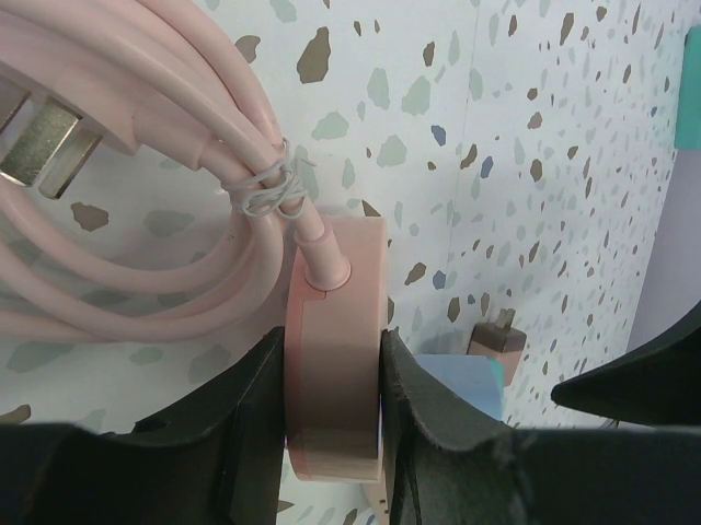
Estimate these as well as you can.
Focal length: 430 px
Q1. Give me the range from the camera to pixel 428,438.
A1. 5.6 cm

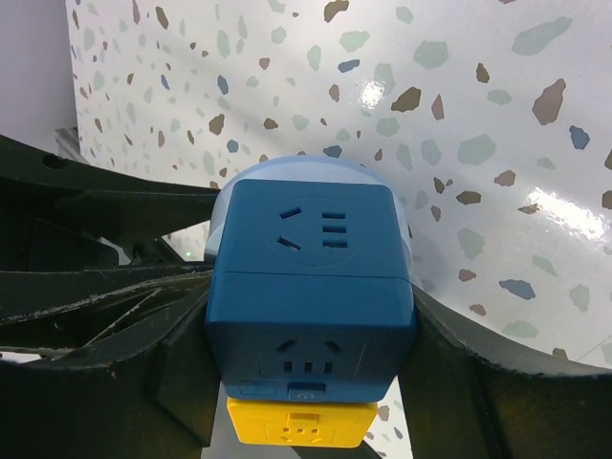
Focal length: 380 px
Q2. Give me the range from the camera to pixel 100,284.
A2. 14.7 cm

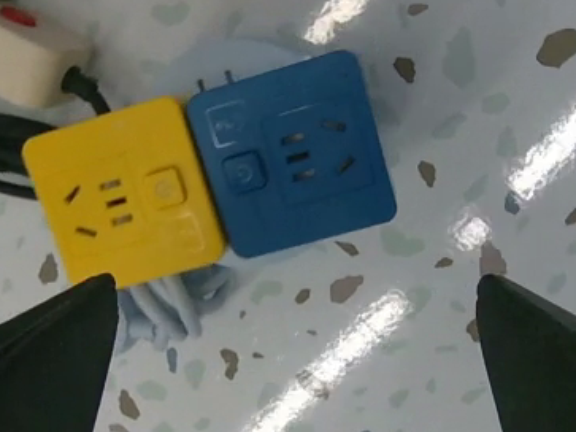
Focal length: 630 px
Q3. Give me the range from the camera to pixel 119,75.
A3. 30.5 cm

